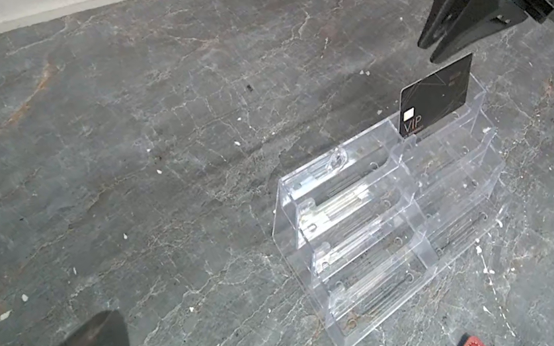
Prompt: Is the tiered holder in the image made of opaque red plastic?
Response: No, the tiered holder is made of clear, transparent plastic.

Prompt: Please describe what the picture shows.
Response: The picture shows a clear plastic tiered holder on a grey, marble-patterned surface, with a dark card standing in one of its rear compartments and part of a black gripper above it.

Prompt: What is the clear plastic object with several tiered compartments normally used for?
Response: Holding and displaying cards

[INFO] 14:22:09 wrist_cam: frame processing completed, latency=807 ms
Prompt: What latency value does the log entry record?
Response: 807 ms

Prompt: distance camera the black credit card near (435, 96)
[metres] No need to be exact. Digits only.
Response: 0.36

